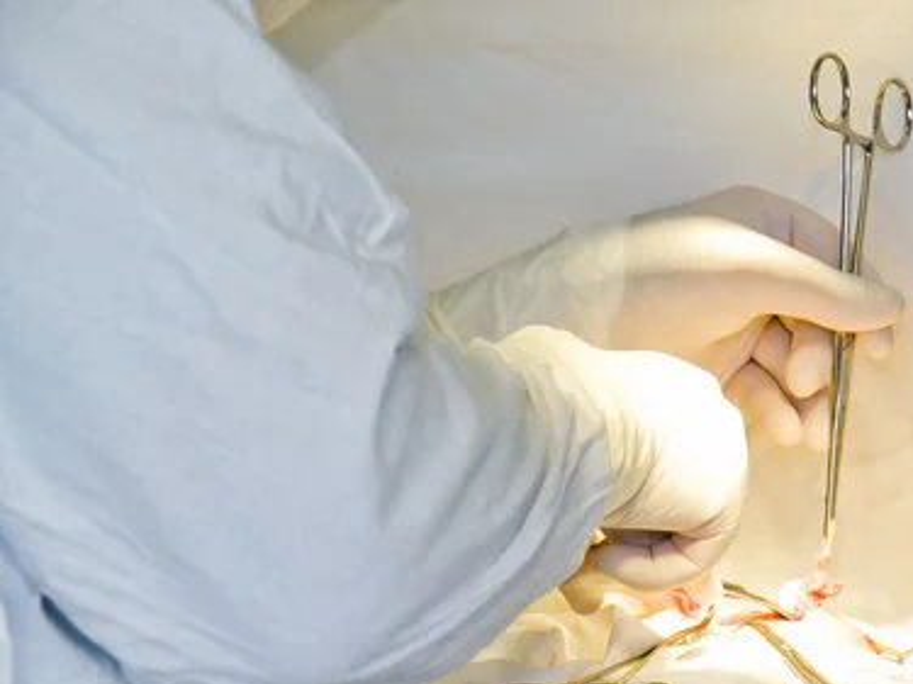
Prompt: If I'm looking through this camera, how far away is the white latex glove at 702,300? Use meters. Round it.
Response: approx. 0.88 meters

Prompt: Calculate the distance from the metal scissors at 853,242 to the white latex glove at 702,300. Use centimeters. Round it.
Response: approx. 7 centimeters

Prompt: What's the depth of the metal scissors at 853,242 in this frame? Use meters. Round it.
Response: approx. 0.90 meters

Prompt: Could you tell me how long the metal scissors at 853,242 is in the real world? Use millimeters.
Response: approx. 194 millimeters

